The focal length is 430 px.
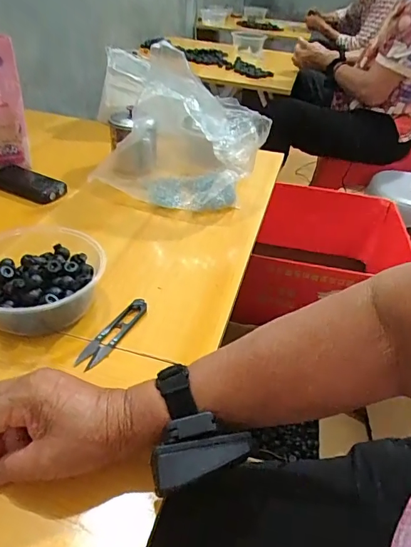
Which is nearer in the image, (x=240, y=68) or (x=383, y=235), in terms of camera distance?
(x=383, y=235)

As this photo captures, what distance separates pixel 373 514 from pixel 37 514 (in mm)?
254

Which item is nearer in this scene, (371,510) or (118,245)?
(371,510)

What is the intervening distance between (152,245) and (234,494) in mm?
336

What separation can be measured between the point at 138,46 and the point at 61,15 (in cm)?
42.0

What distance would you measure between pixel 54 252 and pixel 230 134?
12.58 inches

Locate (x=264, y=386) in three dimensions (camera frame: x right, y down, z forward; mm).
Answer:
(42, 80, 308)

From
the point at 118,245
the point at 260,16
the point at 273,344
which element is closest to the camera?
the point at 273,344

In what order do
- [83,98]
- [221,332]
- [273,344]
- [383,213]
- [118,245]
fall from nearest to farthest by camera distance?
[273,344]
[221,332]
[118,245]
[383,213]
[83,98]

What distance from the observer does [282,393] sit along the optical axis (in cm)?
30.8

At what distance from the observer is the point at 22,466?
0.302 m

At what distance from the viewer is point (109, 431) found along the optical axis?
31.2 centimetres

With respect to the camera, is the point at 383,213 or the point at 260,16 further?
the point at 260,16

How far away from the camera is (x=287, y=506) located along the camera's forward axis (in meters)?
0.349

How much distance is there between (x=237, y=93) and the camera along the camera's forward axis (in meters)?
1.437

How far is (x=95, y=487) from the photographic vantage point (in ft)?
1.073

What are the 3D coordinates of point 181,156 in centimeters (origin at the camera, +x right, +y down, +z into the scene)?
(-4.2, -20.5, 76.1)

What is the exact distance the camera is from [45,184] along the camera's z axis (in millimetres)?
666

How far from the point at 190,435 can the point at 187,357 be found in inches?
5.74

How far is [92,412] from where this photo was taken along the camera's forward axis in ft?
1.031

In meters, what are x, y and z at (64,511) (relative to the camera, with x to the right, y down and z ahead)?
(-0.102, 0.174, 0.316)

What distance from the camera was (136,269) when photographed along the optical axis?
0.542 m

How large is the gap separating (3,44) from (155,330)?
18.58 inches
